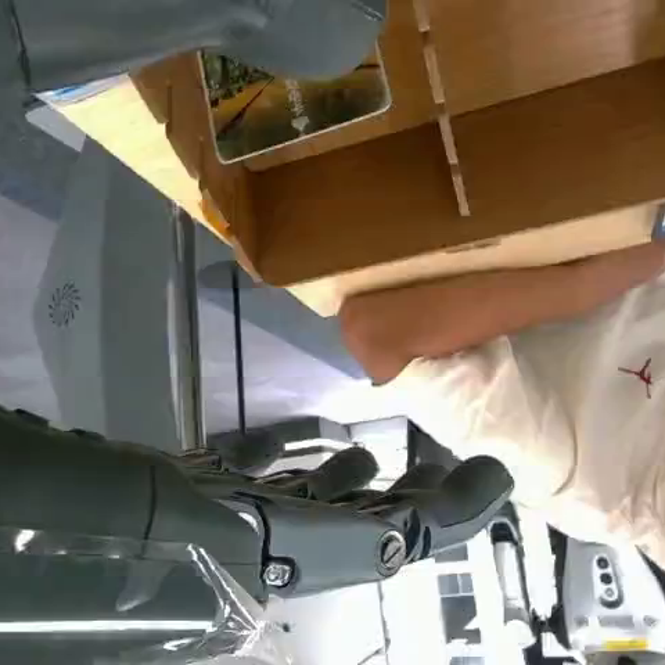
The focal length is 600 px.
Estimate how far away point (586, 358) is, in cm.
68.5
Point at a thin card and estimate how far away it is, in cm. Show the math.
Position in the image: (270, 111)
Opposite edges: (209, 108), (386, 80)
Span in pixels = sqrt((386 - 209)^2 + (108 - 80)^2) = 179 px
Actual span: about 5.5 cm
Depth = focal length * actual span / span in pixels = 600 * 5.5 / 179 = 18.4 cm
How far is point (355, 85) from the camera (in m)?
0.177
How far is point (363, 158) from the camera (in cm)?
29.4
